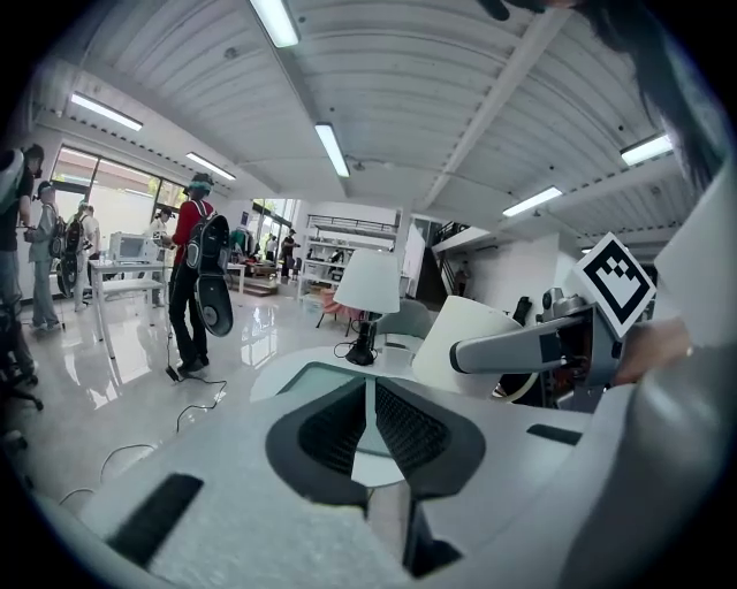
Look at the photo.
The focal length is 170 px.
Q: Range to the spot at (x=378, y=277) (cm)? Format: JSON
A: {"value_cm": 49}
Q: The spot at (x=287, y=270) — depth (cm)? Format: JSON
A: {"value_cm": 470}
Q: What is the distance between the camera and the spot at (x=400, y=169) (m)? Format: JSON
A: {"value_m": 2.66}
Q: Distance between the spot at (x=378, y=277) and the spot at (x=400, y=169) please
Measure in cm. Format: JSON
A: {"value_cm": 310}
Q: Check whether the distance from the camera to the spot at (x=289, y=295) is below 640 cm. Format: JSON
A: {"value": true}
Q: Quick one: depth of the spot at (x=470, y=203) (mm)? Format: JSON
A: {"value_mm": 3248}
